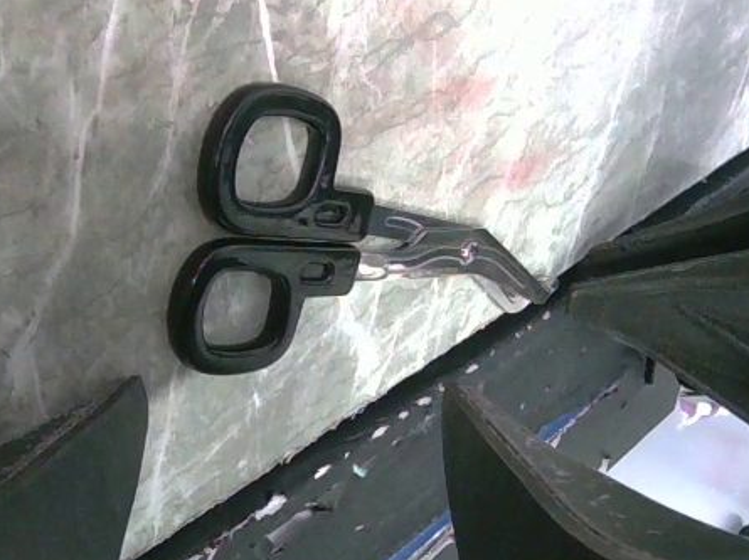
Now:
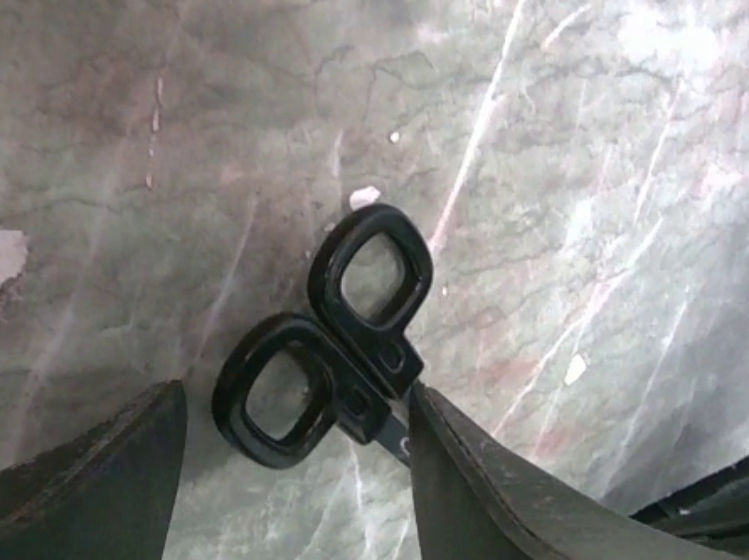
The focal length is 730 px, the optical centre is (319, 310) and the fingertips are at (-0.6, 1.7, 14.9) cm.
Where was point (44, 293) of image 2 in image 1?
out of view
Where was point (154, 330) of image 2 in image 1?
[35, 73]
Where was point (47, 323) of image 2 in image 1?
out of view
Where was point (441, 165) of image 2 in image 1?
out of view
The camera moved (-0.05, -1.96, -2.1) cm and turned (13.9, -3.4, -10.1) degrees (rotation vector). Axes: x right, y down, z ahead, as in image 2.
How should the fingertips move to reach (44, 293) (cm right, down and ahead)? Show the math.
Same point in image 1: out of view, so can't triangulate
Depth by eye ≈ 13.2 cm
Right of the camera = (x - centre x) * depth / focal length = (44 - 319) * 13.2 / 730 = -5.0 cm
Down from the camera = (y - centre y) * depth / focal length = (293 - 310) * 13.2 / 730 = -0.3 cm
From the fingertips = (right, down, depth) - fingertips = (-5.0, -0.3, 13.2) - (-0.6, 1.7, 14.9) = (-4.4, -2.0, -1.7) cm
If I closed now, would that point be between the fingertips? no
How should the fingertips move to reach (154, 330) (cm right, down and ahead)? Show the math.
Same point in image 1: (35, 73)
Lens distortion: small
Without the rotation = (35, 73) rotated by (-13.9, 3.4, 10.1) degrees = (125, 221)
Shift in y = 221 - 330 = -109 px
Pixels from centre = 221 - 310 = -89 px
Depth = (focal length * move down - pixels from centre * move ahead) / shift = (730 * (-1.96) - (-89) * (-2.1)) / (-109) = (-1430.8 - 186.9) / (-109) = -1617.7 / (-109) = 14.8 cm
Right of the camera = (x - centre x) * depth / focal length = (154 - 319) * 14.8 / 730 = -3.3 cm
Down from the camera = (y - centre y) * depth / focal length = (330 - 310) * 14.8 / 730 = 0.4 cm
From the fingertips = (right, down, depth) - fingertips = (-3.3, 0.4, 14.8) - (-0.6, 1.7, 14.9) = (-2.7, -1.3, -0.1) cm
If I closed now, would that point be between the fingertips? maybe
